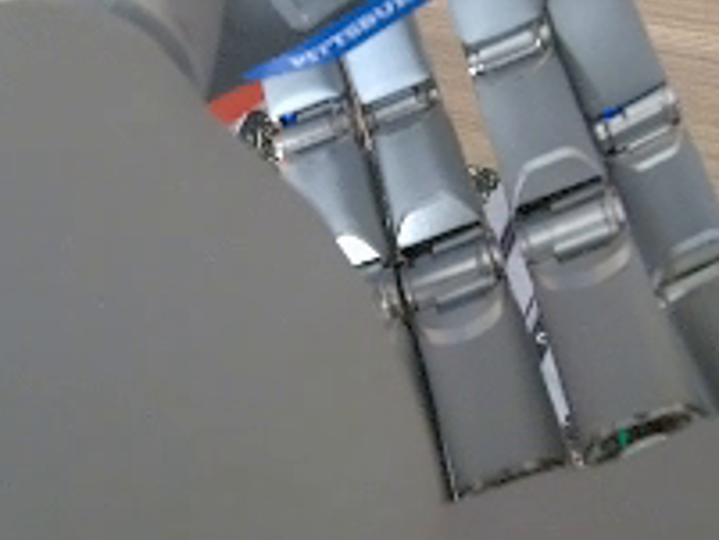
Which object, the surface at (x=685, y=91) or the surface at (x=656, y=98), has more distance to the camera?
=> The surface at (x=685, y=91)
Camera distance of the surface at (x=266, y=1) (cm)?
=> 11.9 cm
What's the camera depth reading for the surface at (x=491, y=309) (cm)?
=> 12.6 cm
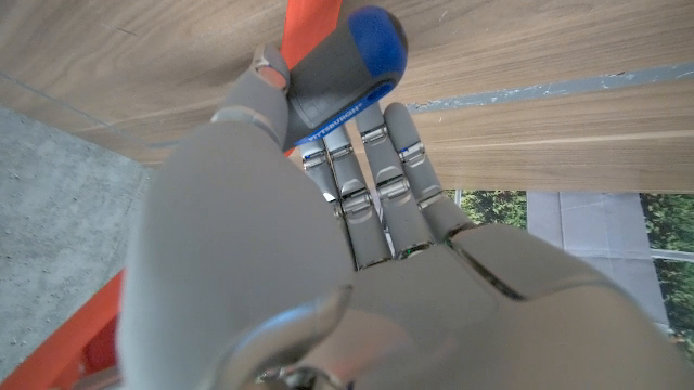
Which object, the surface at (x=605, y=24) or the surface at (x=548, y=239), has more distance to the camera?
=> The surface at (x=548, y=239)
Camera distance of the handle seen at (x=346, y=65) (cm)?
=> 10.1 cm
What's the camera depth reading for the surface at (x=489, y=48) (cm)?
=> 21.2 cm
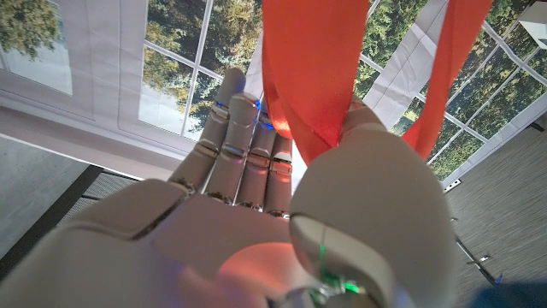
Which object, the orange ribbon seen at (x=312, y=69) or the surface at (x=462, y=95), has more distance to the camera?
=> The surface at (x=462, y=95)
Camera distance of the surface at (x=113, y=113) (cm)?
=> 52.4 cm
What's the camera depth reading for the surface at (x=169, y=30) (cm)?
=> 42.9 cm
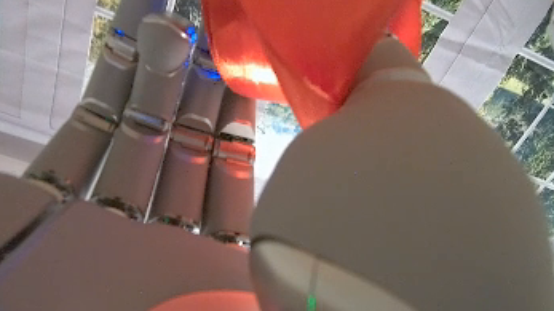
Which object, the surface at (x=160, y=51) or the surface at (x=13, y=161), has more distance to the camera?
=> The surface at (x=13, y=161)
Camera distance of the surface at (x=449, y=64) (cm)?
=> 68.4 cm
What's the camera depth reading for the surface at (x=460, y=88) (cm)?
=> 71.2 cm
